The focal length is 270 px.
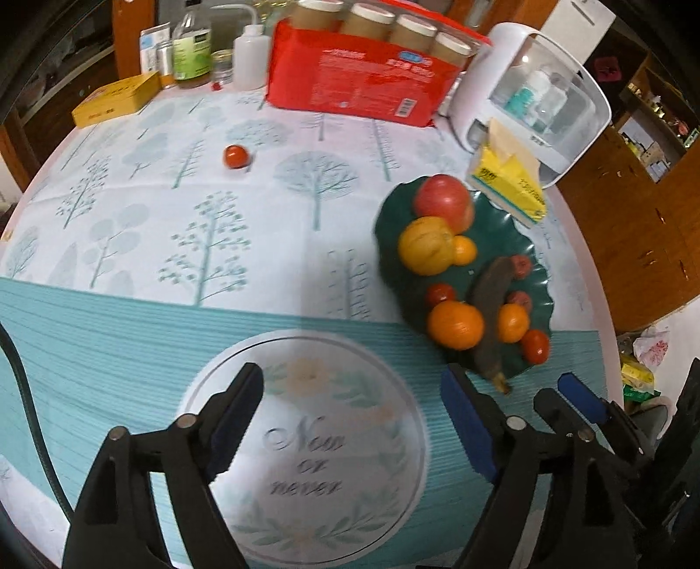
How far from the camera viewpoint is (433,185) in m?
0.24

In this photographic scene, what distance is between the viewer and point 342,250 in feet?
0.83

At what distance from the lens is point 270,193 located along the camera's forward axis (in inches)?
10.19

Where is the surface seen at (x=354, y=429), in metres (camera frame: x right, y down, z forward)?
(0.005, 0.102, 0.190)

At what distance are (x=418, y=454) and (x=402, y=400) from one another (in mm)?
51

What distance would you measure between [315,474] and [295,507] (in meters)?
0.03

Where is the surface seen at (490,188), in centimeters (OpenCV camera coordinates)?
(21.4, -16.3, 34.3)

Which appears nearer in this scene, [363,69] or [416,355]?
[416,355]

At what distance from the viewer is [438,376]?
22.4 cm

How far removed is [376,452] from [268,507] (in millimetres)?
97

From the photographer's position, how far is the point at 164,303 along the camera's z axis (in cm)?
18.9

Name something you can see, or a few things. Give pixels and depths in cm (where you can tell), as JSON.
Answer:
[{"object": "dark green scalloped plate", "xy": [390, 219], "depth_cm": 25.4}, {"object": "yellow tin", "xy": [116, 99]}, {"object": "lone small tomato", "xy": [235, 156], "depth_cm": 24.7}]

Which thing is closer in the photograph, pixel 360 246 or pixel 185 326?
pixel 185 326

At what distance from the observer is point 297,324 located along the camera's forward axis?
213 mm

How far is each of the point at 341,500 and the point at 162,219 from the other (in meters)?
0.30

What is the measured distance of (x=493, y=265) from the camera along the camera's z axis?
0.25 m

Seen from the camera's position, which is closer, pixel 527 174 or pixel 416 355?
pixel 416 355

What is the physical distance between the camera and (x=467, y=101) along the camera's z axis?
344 mm
